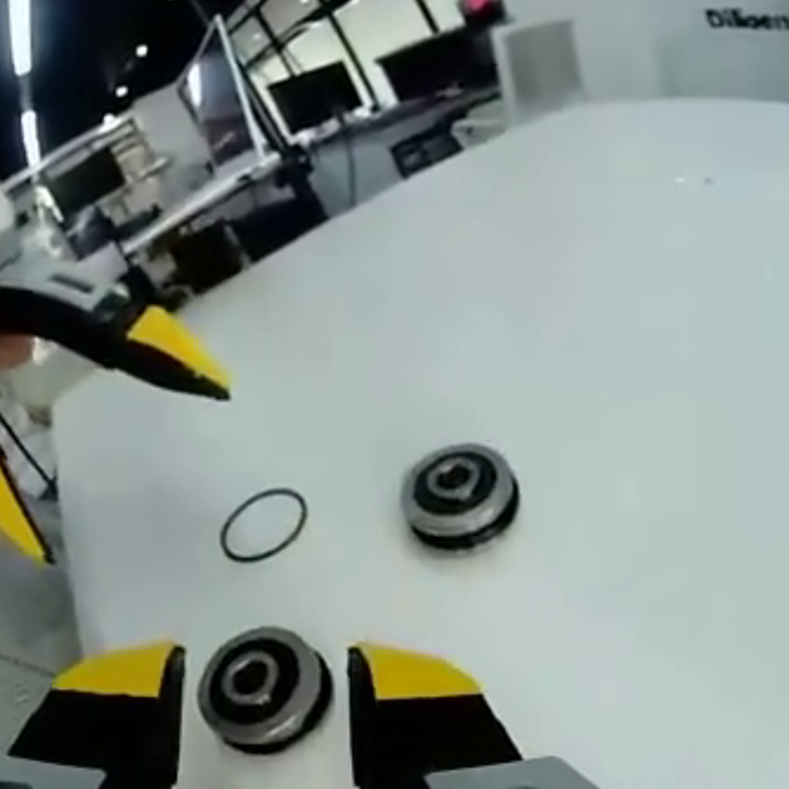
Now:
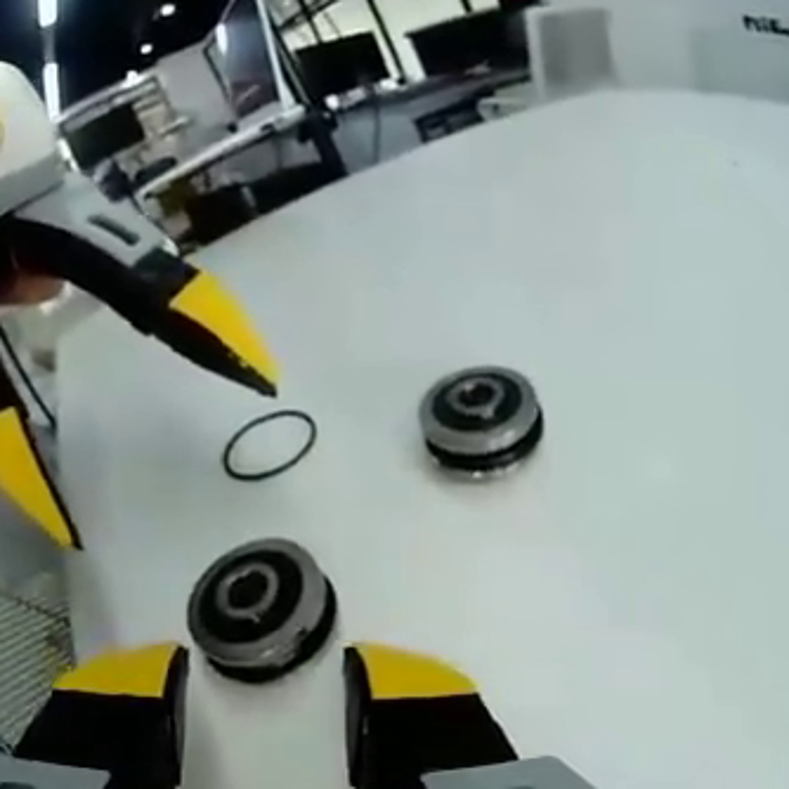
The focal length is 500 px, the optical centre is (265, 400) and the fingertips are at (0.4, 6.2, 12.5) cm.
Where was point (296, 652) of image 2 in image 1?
[298, 727]
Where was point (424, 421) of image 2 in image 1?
[406, 502]
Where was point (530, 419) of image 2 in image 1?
[506, 494]
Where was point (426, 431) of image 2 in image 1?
[409, 513]
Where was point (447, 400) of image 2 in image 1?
[427, 484]
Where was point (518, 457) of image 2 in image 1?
[498, 531]
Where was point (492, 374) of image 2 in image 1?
[468, 453]
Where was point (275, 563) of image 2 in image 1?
[273, 651]
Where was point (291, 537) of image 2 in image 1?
[286, 625]
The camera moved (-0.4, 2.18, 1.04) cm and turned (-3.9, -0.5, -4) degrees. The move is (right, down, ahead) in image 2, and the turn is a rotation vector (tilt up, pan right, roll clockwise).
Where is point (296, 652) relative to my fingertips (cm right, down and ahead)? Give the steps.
Same point in image 1: (298, 727)
Lens distortion: too large to triangulate
Depth by eye: about 12.0 cm
Right of the camera: about 0.8 cm
Down from the camera: about 6.6 cm
From the fingertips = (right, down, depth) - fingertips = (0.8, 6.6, 12.0) - (0.4, 6.2, 12.5) = (0.4, 0.4, -0.5) cm
Would closing now pinch that exact spot? yes
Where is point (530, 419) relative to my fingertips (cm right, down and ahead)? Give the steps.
Same point in image 1: (506, 494)
Lens distortion: too large to triangulate
Depth by eye: about 14.4 cm
Right of the camera: about 8.5 cm
Down from the camera: about 0.6 cm
From the fingertips = (right, down, depth) - fingertips = (8.5, 0.6, 14.4) - (0.4, 6.2, 12.5) = (8.1, -5.6, 1.9) cm
Would closing now pinch that exact spot? no
